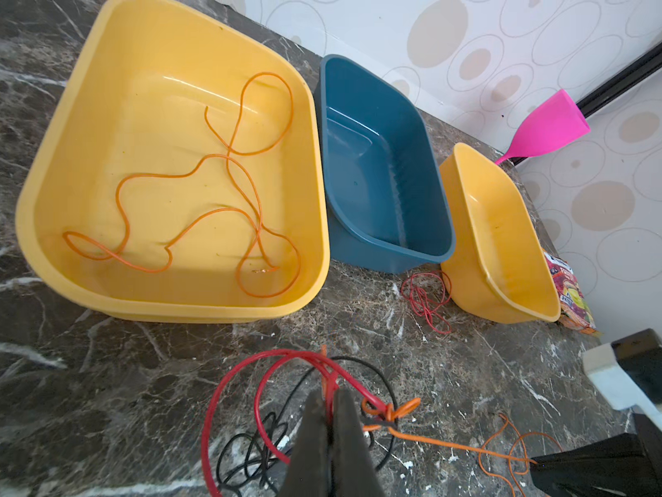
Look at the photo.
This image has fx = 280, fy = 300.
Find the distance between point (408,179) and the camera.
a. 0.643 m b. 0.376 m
b. 0.376 m
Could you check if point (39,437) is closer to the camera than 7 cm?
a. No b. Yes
a. No
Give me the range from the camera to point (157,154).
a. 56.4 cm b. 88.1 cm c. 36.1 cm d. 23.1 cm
d. 23.1 cm
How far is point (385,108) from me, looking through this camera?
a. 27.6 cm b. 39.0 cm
b. 39.0 cm
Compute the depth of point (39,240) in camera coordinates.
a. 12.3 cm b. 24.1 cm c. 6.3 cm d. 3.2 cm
a. 12.3 cm
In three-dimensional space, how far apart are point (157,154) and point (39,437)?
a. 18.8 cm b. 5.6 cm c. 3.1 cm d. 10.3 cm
a. 18.8 cm
